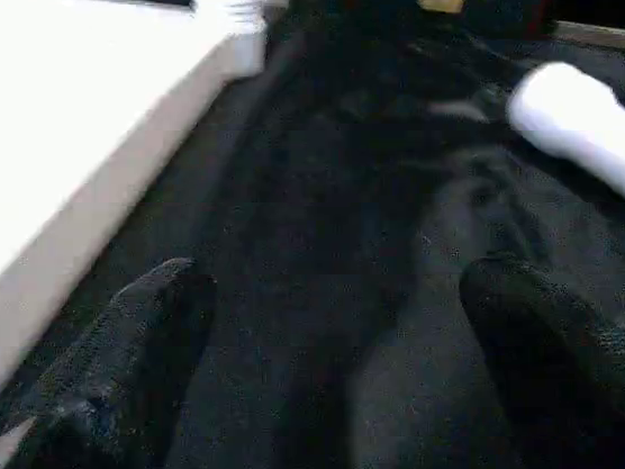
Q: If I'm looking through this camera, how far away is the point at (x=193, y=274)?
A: Maybe 3.5 inches.
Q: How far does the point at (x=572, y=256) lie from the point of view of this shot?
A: Estimated at 8.8 inches.
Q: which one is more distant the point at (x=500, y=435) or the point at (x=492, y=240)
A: It would be the point at (x=492, y=240).
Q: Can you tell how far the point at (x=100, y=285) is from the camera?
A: Depth: 7.2 inches.
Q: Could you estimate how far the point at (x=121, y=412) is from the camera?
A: It's about 2.4 inches away.
